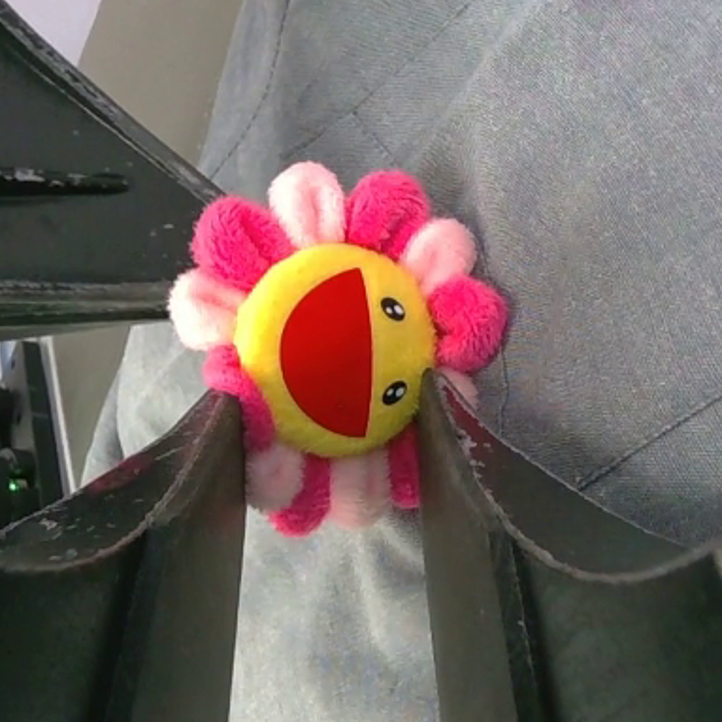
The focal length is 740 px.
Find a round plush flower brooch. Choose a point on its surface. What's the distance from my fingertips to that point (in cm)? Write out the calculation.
Where the fingertips would meet: at (339, 387), depth ~ 14.9 cm
Round plush flower brooch: at (323, 298), depth ~ 13.2 cm
Ahead = object depth - fingertip depth = 13.2 - 14.9 = -1.7 cm
Right of the fingertips ~ -0.2 cm
Down from the fingertips ~ -1.8 cm
Straight-line distance = sqrt(ahead**2 + right**2 + down**2) = sqrt((-1.7)**2 + (-0.2)**2 + (-1.8)**2) = 2.5 cm
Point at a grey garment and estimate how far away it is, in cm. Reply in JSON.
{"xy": [656, 55], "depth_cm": 12.5}
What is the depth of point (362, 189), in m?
0.15
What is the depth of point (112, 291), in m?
0.14
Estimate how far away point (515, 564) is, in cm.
6.4
